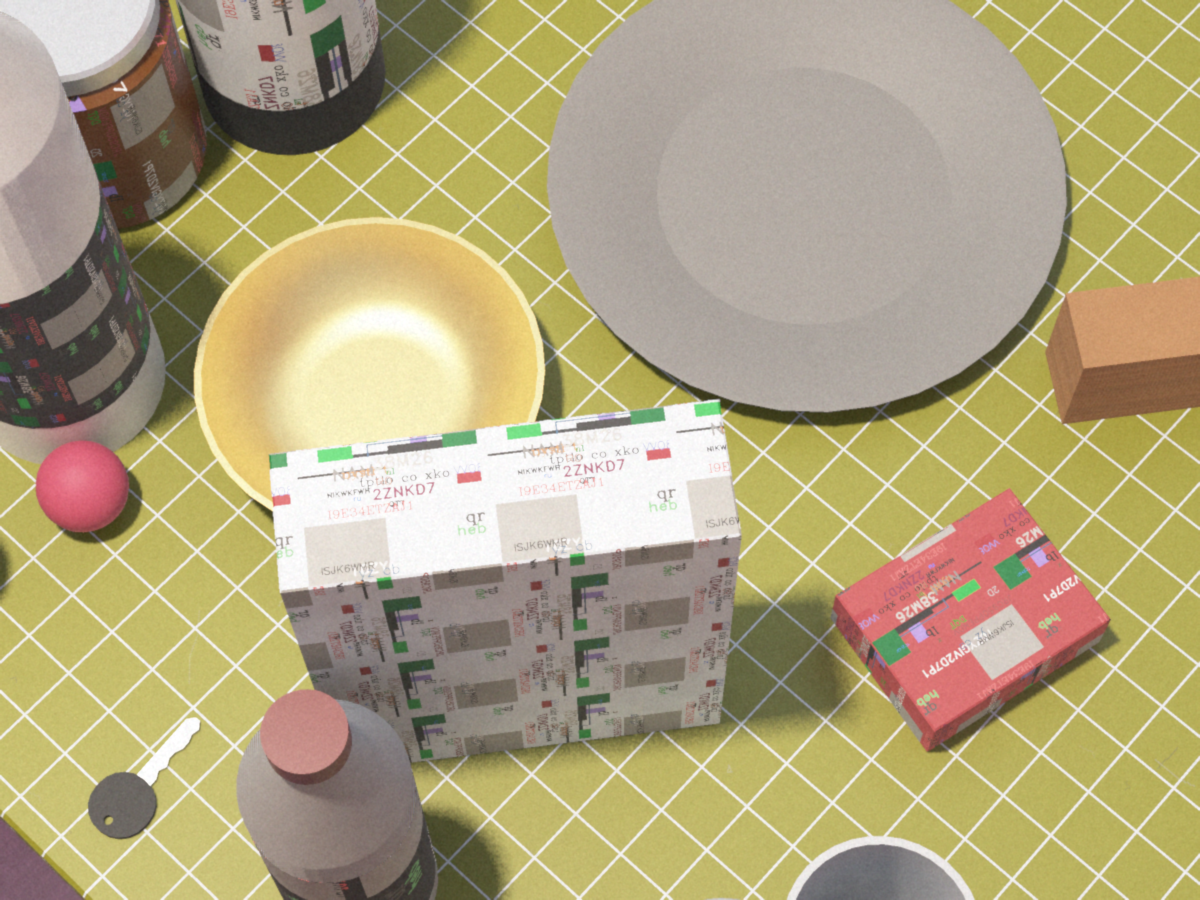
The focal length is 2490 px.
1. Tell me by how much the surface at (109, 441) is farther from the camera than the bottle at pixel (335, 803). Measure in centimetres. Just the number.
23.2
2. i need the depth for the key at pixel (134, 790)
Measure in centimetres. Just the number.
104.3
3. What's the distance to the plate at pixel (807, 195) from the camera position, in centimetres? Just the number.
115.5
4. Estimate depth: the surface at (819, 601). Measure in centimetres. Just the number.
107.8
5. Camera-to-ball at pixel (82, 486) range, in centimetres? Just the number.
106.1
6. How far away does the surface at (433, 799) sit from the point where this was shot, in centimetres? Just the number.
104.3
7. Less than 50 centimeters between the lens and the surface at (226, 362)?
no
